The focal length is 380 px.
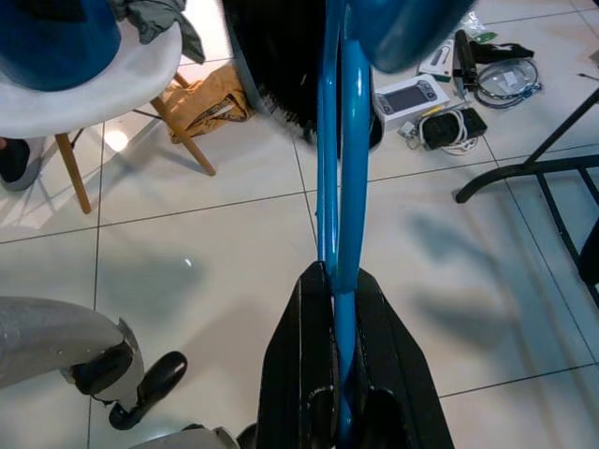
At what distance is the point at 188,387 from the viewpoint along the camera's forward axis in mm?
836

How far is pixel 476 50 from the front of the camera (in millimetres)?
1164

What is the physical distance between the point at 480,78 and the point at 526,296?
66.3 centimetres

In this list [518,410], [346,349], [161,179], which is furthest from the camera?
[161,179]

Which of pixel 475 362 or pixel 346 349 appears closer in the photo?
pixel 346 349

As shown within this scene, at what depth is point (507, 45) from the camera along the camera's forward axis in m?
1.155

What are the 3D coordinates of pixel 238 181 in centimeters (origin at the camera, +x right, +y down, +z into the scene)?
(-16.8, -10.6, 103.8)

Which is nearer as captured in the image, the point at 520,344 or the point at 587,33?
the point at 520,344

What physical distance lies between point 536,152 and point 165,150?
3.126 ft

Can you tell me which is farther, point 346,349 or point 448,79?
point 448,79

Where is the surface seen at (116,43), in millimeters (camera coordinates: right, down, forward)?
(-355, -345, 728)

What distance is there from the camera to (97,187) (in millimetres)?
1052

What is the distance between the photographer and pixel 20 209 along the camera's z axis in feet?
3.391

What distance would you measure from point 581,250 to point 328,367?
1054 mm

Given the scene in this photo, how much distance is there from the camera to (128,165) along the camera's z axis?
3.541 feet

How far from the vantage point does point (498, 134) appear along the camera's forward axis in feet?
3.515

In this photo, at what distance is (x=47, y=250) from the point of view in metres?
0.975

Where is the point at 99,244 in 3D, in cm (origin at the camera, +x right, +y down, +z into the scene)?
(-51.9, 6.3, 97.6)

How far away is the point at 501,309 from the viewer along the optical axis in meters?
0.895

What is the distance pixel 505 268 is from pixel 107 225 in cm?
103.1

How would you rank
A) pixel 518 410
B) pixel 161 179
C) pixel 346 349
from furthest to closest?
1. pixel 161 179
2. pixel 518 410
3. pixel 346 349

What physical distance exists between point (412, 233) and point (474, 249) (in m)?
0.160

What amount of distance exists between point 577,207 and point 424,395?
116.2 cm
